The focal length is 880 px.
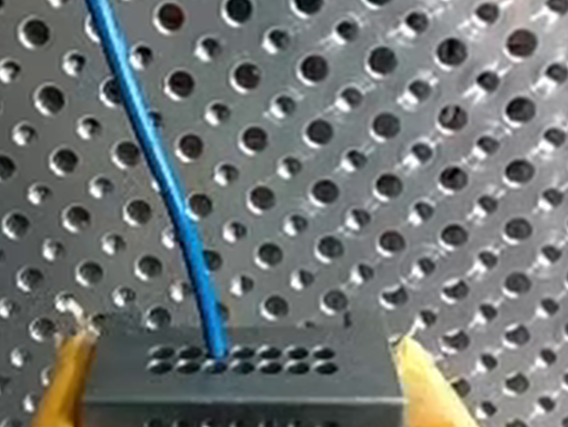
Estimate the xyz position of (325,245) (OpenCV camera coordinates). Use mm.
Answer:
(14, 11, 295)

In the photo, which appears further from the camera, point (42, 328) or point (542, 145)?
point (42, 328)

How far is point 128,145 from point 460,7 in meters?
0.108

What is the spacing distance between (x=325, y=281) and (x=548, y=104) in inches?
3.49

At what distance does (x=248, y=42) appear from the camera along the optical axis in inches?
10.31

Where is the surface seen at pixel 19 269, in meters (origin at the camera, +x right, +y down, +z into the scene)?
(-0.088, 0.019, 0.289)

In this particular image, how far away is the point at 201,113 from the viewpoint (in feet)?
0.885

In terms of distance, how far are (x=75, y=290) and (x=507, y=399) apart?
0.513 feet

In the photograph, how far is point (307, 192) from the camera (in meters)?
0.282

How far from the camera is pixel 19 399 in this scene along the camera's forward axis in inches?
12.22

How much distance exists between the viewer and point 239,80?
27.1 cm

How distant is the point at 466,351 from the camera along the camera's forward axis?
12.17 inches

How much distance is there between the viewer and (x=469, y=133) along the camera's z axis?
0.906ft

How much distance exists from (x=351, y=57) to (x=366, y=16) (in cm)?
1.2

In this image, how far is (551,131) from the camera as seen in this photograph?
281 mm

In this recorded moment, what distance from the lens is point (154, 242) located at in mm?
288

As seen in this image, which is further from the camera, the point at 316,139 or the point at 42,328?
the point at 42,328

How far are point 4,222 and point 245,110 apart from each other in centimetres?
8.7

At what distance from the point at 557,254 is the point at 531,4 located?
8.3 cm

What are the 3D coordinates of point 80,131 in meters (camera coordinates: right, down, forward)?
(-0.063, -0.025, 0.271)
